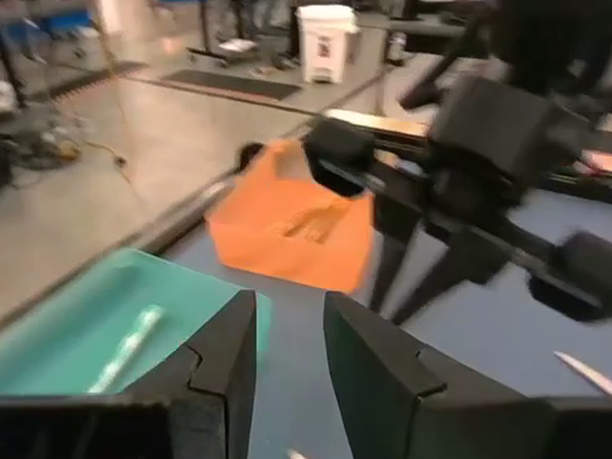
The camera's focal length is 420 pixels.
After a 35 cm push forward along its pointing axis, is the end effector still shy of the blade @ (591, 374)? no
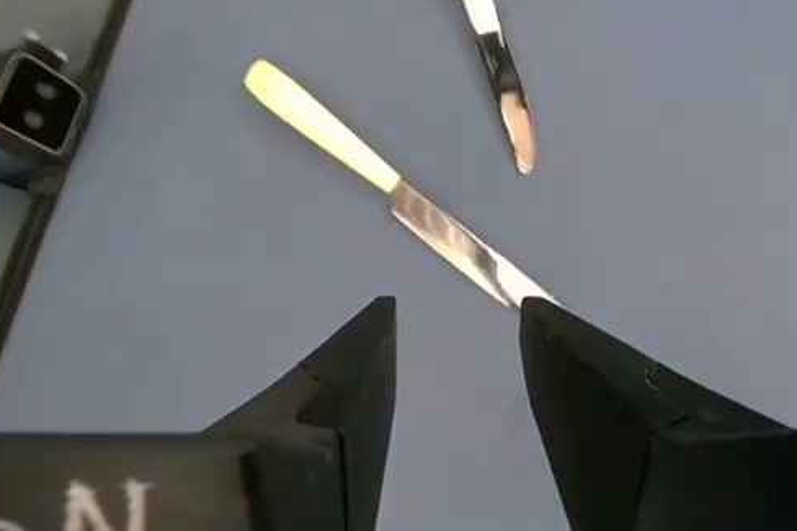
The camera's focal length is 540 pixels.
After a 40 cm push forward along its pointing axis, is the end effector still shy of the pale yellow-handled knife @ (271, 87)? no
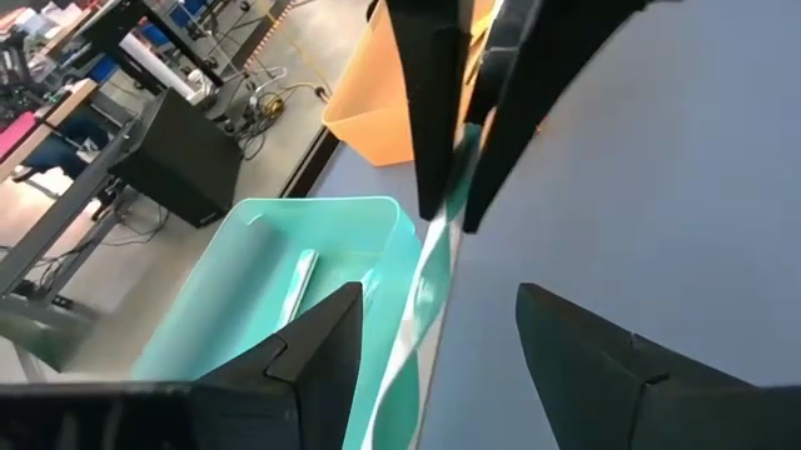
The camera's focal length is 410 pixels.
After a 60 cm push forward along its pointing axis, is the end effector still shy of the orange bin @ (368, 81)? no
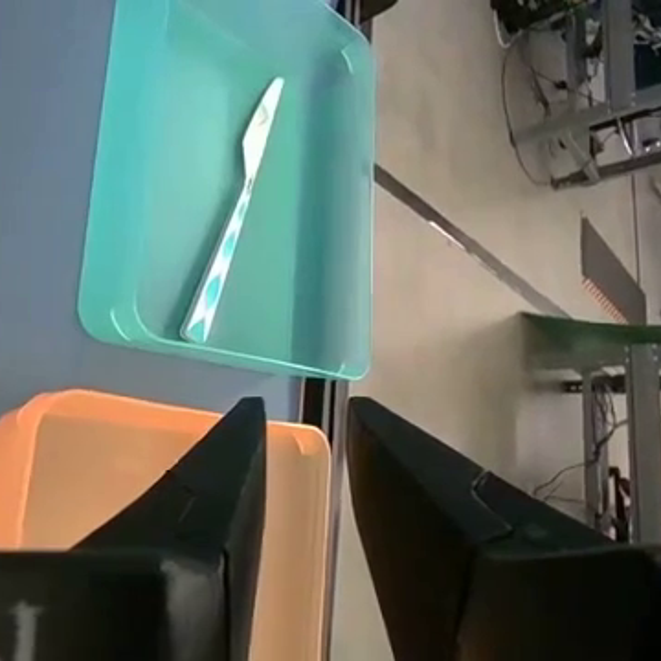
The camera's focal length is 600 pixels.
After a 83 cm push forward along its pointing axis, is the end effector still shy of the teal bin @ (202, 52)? no
